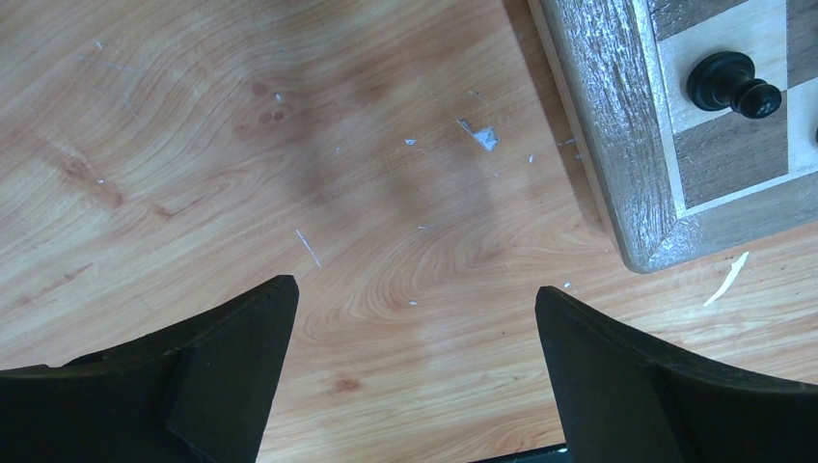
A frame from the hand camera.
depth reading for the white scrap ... 19.4 centimetres
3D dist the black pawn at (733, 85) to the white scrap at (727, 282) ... 12.4 centimetres
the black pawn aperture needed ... 2.2 centimetres
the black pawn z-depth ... 10.6 centimetres
